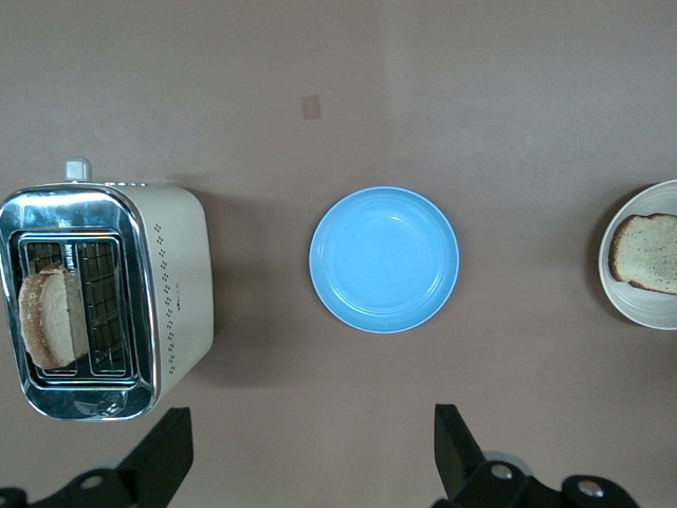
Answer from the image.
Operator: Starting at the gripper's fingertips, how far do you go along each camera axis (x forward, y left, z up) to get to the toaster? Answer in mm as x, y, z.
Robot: [233, 195, 78]
